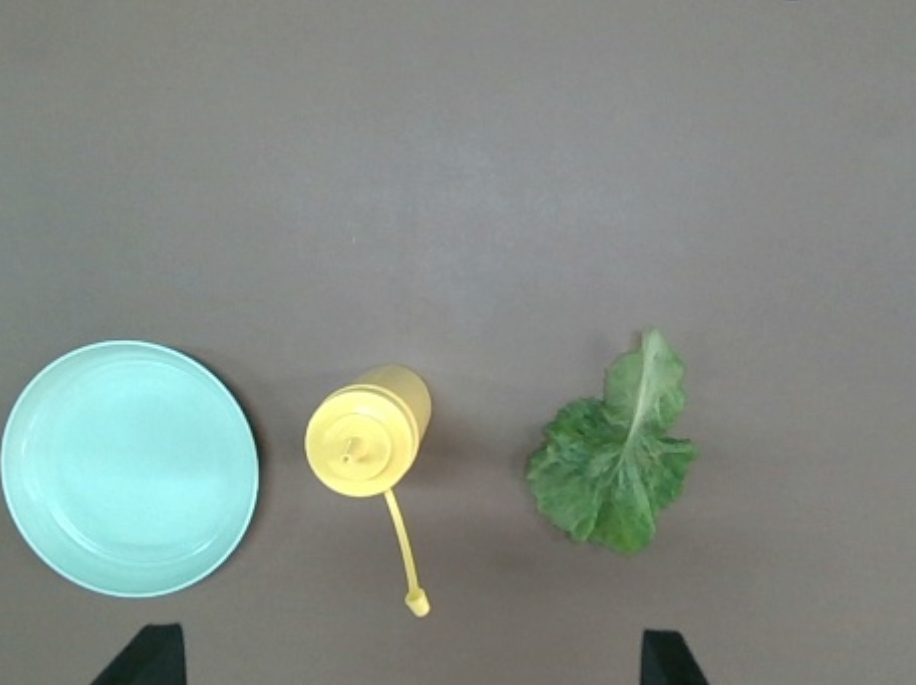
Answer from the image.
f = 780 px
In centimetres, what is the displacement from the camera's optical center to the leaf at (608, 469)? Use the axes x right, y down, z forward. (10.2, 7.7, 58.4)
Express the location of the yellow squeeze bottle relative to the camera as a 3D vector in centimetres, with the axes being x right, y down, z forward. (-5.7, 3.4, 42.9)
